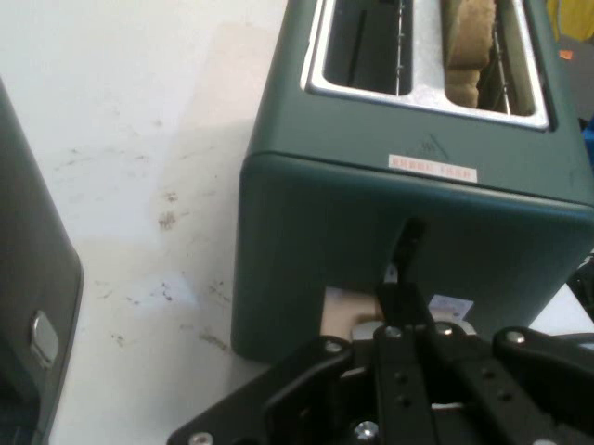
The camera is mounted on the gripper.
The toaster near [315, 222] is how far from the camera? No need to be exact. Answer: Approx. 8 in
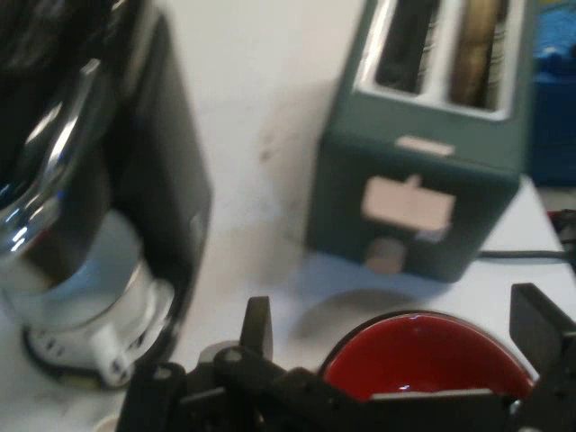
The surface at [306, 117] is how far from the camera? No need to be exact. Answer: Approx. 21 in
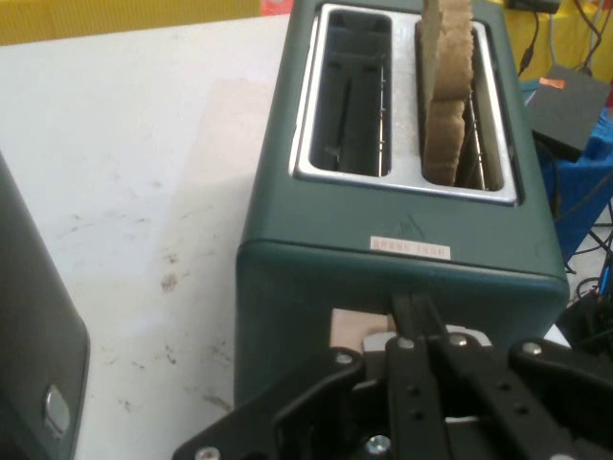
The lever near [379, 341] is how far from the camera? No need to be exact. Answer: Approx. 6 in
